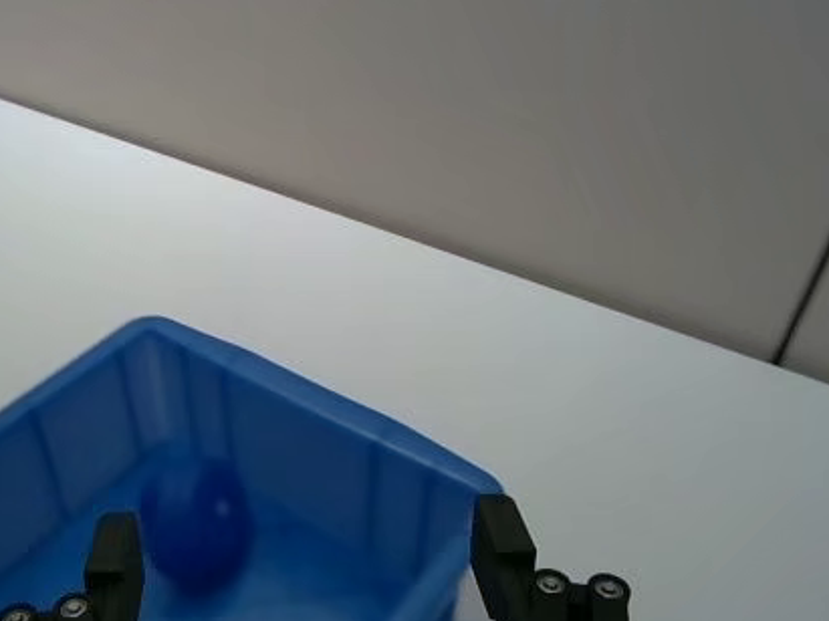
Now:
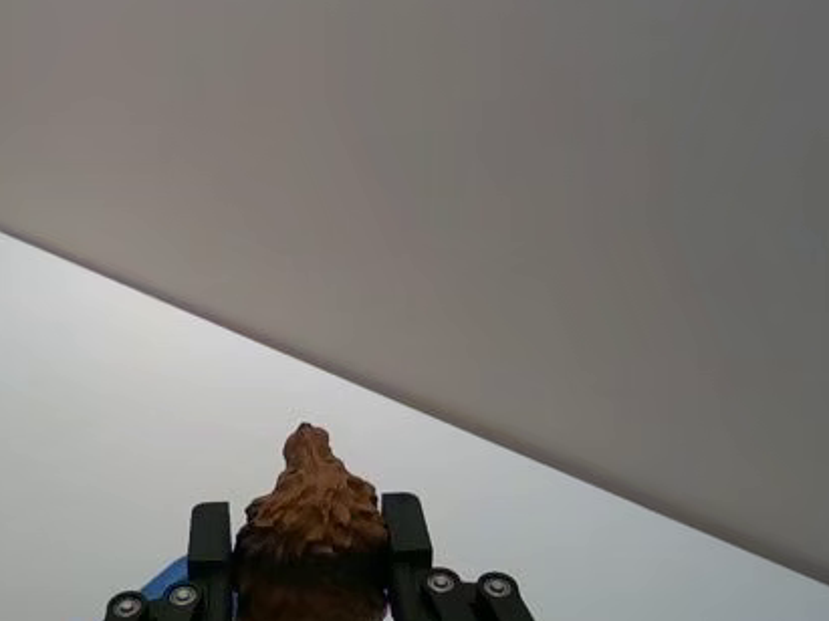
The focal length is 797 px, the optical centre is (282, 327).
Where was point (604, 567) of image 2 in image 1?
[546, 349]
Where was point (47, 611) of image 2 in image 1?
[1, 403]
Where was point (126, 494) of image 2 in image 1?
[76, 303]
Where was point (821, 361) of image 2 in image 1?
[758, 129]
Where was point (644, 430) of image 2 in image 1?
[587, 221]
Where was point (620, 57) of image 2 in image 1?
out of view
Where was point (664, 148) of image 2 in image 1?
out of view
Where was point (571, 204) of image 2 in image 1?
out of view
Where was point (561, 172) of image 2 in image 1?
out of view
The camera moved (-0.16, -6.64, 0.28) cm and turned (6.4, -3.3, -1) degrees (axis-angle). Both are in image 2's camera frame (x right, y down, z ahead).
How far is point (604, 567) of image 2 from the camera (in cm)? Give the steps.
Same point in image 1: (546, 349)
Lens distortion: small
With the camera's turn undone = (546, 349) rotated by (-6.4, 3.3, 1) degrees = (600, 445)
Disparity in y = 445 - 567 = -122 px
Pixels from centre = 445 - 327 = 118 px
Depth = (focal length × move down - pixels from centre × move ahead) / disparity = (797 × (-6.64) - 118 × 0.28) / (-122) = (-5292.08 - 33.04) / (-122) = -5325.12 / (-122) = 43.6 cm
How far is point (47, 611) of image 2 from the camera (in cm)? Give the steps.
Same point in image 1: (1, 403)
Lens distortion: small
With the camera's turn undone = (1, 403) rotated by (-6.4, 3.3, 1) degrees = (45, 487)
Disparity in y = 487 - 611 = -124 px
Pixels from centre = 487 - 327 = 160 px
Depth = (focal length × move down - pixels from centre × move ahead) / disparity = (797 × (-6.64) - 160 × 0.28) / (-124) = (-5292.08 - 44.8) / (-124) = -5336.88 / (-124) = 43.0 cm
